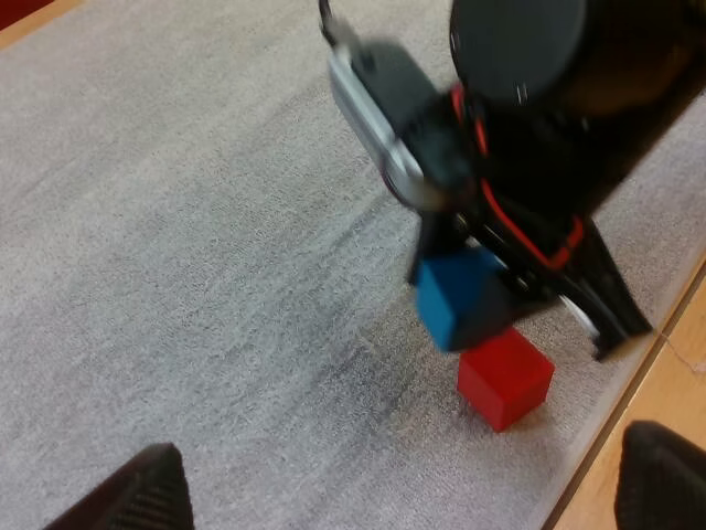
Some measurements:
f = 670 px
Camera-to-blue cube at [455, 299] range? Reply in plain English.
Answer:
Estimated at 33.9 centimeters.
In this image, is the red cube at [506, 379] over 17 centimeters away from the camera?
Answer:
Yep
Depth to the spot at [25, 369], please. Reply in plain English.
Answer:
The camera is 45.2 centimeters from the spot at [25, 369].
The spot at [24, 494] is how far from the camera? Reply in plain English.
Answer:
The camera is 39.9 centimeters from the spot at [24, 494].
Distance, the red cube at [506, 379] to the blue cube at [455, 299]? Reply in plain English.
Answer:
Around 7.3 centimeters.
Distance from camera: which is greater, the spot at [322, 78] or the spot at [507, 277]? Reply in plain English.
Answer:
I think the spot at [322, 78].
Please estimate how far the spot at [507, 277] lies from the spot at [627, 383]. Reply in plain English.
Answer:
About 16.5 centimeters, straight-line.
